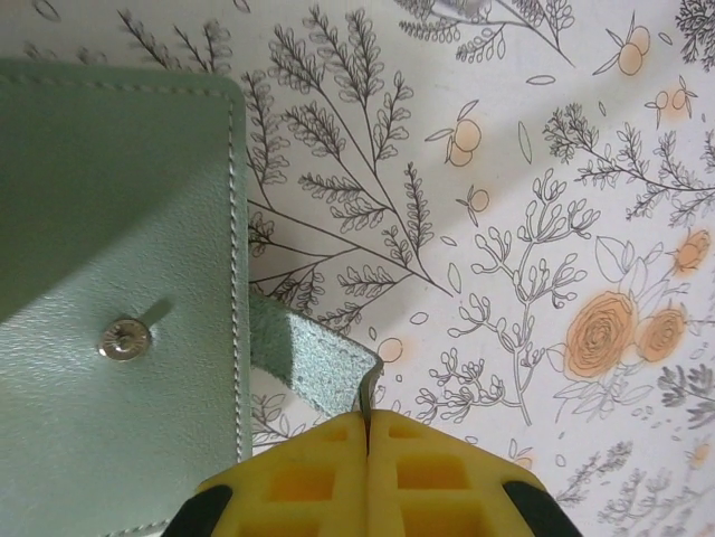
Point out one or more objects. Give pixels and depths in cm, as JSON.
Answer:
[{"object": "snap strap", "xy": [307, 358], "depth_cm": 10.4}]

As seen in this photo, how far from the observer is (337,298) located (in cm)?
12.8

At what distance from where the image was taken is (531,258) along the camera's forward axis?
152 millimetres

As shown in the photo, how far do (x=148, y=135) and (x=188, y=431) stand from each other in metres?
0.07

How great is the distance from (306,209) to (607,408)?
0.17m

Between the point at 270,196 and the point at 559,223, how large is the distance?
0.10 m

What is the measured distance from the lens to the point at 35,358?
86 millimetres

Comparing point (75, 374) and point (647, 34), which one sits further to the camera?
point (647, 34)

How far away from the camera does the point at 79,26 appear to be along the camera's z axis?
87 millimetres

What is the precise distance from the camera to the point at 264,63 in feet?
0.33

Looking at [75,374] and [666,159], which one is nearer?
[75,374]

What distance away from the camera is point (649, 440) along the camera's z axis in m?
0.22

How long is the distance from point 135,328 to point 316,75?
0.07 m

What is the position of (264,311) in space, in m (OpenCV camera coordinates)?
(-0.024, 0.011, 0.109)

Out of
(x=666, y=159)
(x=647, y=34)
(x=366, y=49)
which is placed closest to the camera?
(x=366, y=49)

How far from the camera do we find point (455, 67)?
0.393 feet

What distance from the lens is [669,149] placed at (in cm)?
16.1

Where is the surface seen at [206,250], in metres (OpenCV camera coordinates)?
(-0.033, -0.004, 0.092)
